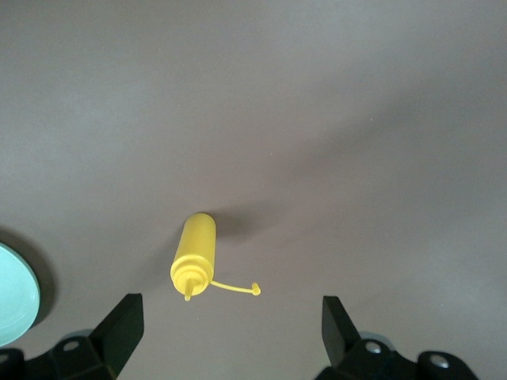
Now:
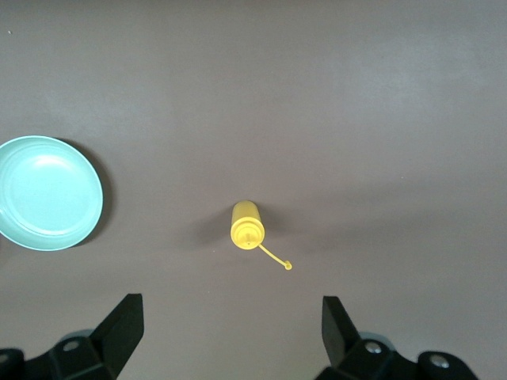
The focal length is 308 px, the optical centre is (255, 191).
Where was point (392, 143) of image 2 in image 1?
[344, 83]
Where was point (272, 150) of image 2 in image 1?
[201, 147]
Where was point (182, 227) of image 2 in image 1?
[139, 266]
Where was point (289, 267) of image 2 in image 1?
[257, 291]
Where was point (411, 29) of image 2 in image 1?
out of view
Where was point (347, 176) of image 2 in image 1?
[302, 143]
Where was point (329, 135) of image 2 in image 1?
[263, 103]
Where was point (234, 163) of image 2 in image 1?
[163, 178]
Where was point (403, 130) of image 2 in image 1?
[353, 61]
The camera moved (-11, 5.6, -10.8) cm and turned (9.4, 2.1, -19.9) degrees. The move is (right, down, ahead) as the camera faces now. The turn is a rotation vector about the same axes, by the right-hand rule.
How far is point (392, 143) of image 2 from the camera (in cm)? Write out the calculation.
In image 1: (344, 83)
Lens distortion: small
With the camera's turn undone = (344, 83) rotated by (-9.4, -2.1, 19.9) degrees = (351, 170)
Disparity in x = 351 - 392 = -41 px
Pixels from centre = 351 - 255 = 96 px
Depth = (focal length * move right - pixels from centre * move ahead) / disparity = (308 * (-11) - 96 * (-10.8)) / (-41) = (-3388 - (-1036.8)) / (-41) = -2351.2 / (-41) = 57.3 cm
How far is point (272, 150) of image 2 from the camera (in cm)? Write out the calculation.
In image 1: (201, 147)
Lens distortion: small
With the camera's turn undone = (201, 147) rotated by (-9.4, -2.1, 19.9) degrees = (200, 179)
Disparity in x = 200 - 272 = -72 px
Pixels from centre = 200 - 255 = -55 px
Depth = (focal length * move right - pixels from centre * move ahead) / disparity = (308 * (-11) - (-55) * (-10.8)) / (-72) = (-3388 - 594) / (-72) = -3982 / (-72) = 55.3 cm
